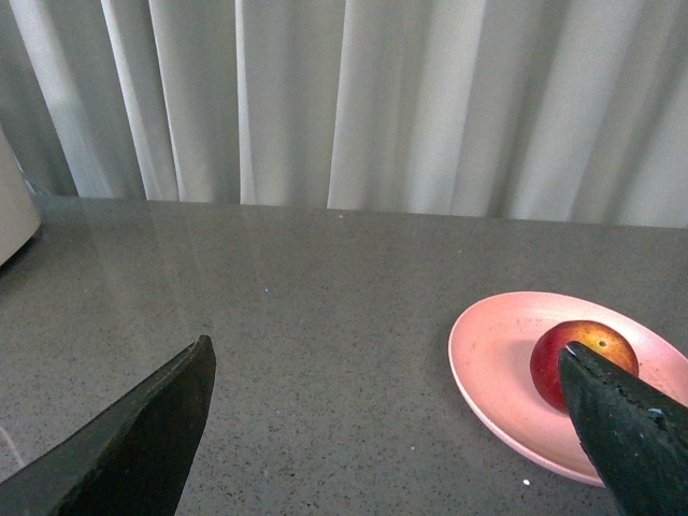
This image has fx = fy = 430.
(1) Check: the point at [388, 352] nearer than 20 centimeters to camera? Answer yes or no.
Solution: no
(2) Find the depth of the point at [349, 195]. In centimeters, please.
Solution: 71.9
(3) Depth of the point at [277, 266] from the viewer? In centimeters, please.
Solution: 58.4
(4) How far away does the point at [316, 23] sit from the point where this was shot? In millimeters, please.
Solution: 596
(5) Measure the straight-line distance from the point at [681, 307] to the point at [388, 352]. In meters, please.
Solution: 0.364
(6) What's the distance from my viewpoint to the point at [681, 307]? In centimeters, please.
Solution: 50.5
